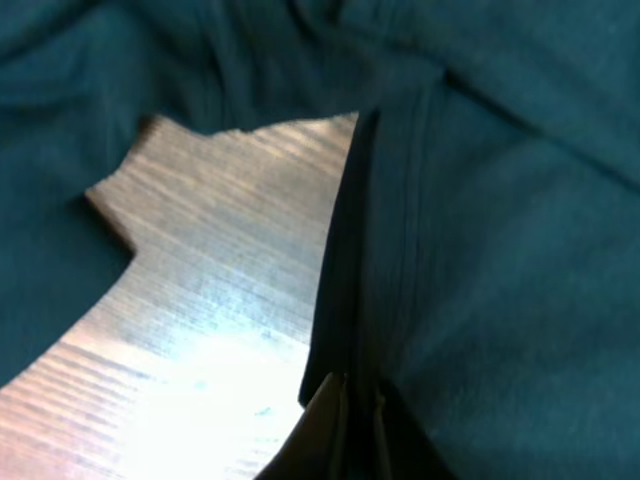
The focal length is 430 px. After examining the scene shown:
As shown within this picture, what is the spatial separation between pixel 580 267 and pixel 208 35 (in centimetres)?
19.9

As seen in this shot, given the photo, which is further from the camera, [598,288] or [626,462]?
[626,462]

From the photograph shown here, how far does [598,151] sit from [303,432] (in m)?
0.19

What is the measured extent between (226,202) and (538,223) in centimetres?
14.8

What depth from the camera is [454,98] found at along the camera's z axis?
7.47 inches

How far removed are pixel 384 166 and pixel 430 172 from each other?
0.069 ft

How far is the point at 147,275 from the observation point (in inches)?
8.94

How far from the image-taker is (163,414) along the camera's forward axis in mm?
250

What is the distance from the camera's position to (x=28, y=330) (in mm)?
233

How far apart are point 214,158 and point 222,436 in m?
0.16

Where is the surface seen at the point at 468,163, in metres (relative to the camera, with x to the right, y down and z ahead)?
(0.068, -0.035, 0.191)

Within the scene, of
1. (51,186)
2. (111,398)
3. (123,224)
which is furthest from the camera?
(111,398)

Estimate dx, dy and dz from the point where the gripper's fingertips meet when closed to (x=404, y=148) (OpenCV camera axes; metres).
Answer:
(0.030, -0.075, 0.098)

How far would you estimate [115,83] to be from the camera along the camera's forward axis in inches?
7.24

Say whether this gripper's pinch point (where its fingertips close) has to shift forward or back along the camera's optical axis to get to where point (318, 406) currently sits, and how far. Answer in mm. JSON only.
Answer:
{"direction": "back", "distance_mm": 19}

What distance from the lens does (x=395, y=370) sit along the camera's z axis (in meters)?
0.22

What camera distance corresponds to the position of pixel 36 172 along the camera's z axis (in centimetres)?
19.6

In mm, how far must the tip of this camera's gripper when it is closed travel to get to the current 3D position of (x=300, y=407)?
160

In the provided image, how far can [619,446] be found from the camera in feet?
0.74

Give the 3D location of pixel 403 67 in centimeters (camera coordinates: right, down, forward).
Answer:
(3.6, -7.4, 18.4)

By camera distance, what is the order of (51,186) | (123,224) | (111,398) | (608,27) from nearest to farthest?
(608,27) → (51,186) → (123,224) → (111,398)

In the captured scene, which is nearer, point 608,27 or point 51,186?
point 608,27

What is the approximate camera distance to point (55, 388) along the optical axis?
0.25 metres

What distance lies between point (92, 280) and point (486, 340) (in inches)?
7.83

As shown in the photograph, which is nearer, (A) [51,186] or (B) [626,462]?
(A) [51,186]

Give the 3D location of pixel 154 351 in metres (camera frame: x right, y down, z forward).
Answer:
(-0.087, 0.059, 0.239)

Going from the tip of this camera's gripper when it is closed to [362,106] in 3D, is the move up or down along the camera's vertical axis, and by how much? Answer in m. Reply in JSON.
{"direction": "up", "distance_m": 0.093}
